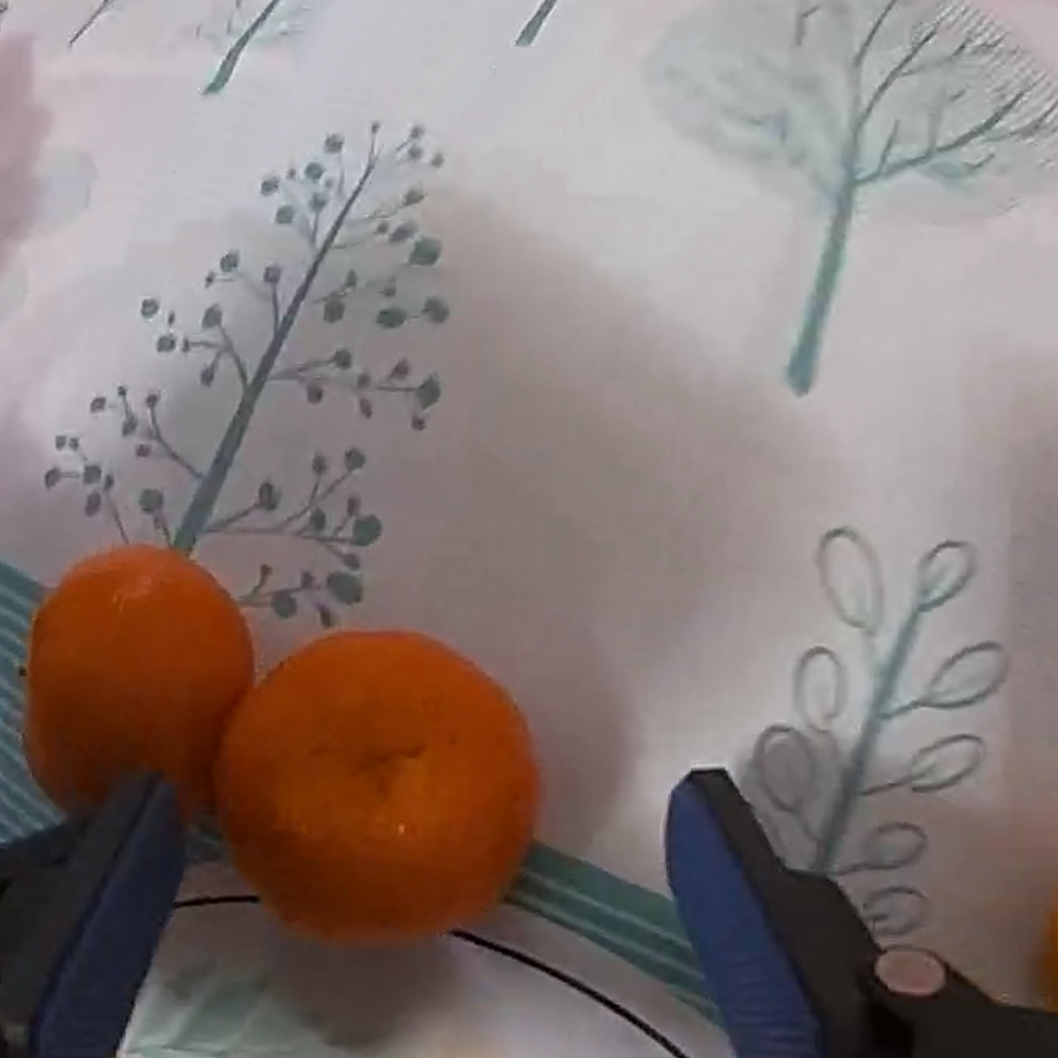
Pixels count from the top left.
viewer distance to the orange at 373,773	116 millimetres
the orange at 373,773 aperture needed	44 millimetres
